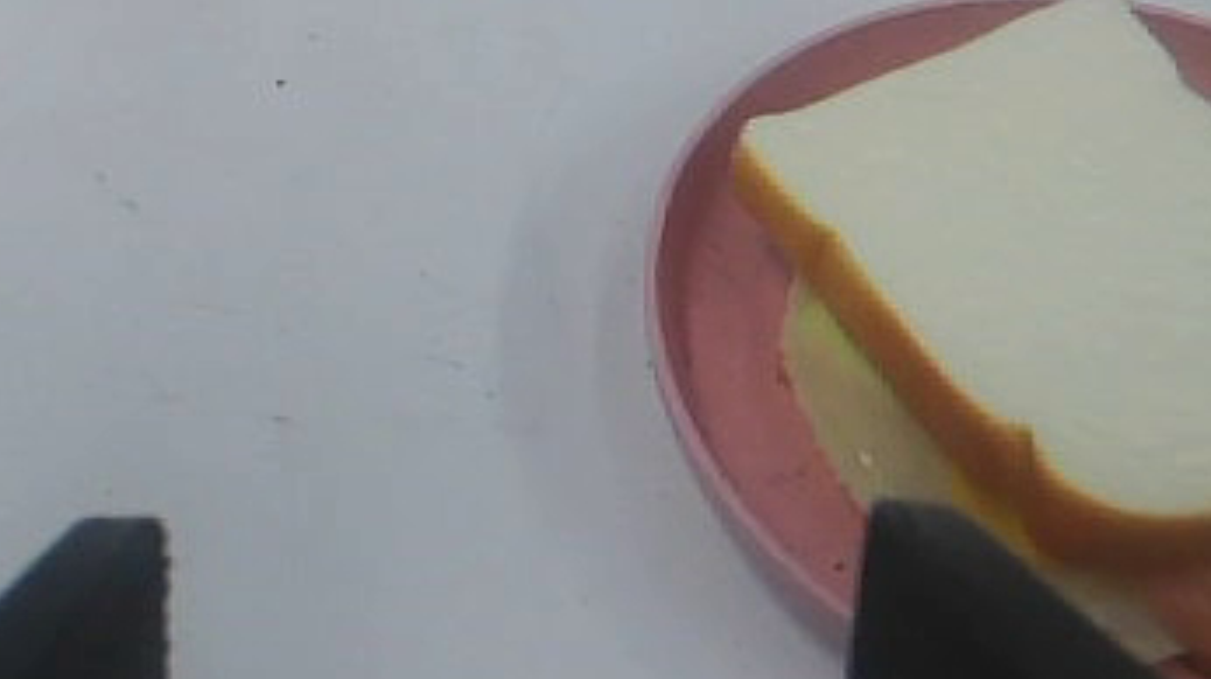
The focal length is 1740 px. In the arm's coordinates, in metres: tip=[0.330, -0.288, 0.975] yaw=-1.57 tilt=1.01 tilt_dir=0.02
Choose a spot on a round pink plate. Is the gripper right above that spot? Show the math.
Round pink plate: pixel (736, 194)
Spot straight below the gripper: below the image
Offset right in the image: about 0.054 m
Offset up in the image: about 0.198 m
Image right, in the arm's axes = (cos(yaw), sin(yaw)) = (cos(-1.57), sin(-1.57)) = (0.001, -1.000)
Image up, in the arm's axes = (-sin(yaw), cos(yaw)) = (1.000, 0.001)
Move = offset right * image right + offset up * image up = 0.054 * (0.001, -1.000) + 0.198 * (1.000, 0.001) = (0.198, -0.054) m
Target = tip + move = (0.330, -0.288) + (0.198, -0.054) = (0.528, -0.342) m
Distance to move = sqrt(0.198^2 + (-0.054)^2) = 0.205 m
Lined up (within 0.02 m)? 0.205 >= 0.02, so no
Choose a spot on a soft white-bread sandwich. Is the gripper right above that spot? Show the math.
Soft white-bread sandwich: pixel (1083, 323)
Spot straight below the gripper: below the image
Offset right in the image: about 0.118 m
Offset up in the image: about 0.146 m
Image right, in the arm's axes = (cos(yaw), sin(yaw)) = (cos(-1.57), sin(-1.57)) = (0.001, -1.000)
Image up, in the arm's axes = (-sin(yaw), cos(yaw)) = (1.000, 0.001)
Move = offset right * image right + offset up * image up = 0.118 * (0.001, -1.000) + 0.146 * (1.000, 0.001) = (0.146, -0.118) m
Target = tip + move = (0.330, -0.288) + (0.146, -0.118) = (0.476, -0.406) m
Distance to move = sqrt(0.146^2 + (-0.118)^2) = 0.188 m
Lined up (within 0.02 m)? 0.188 >= 0.02, so no
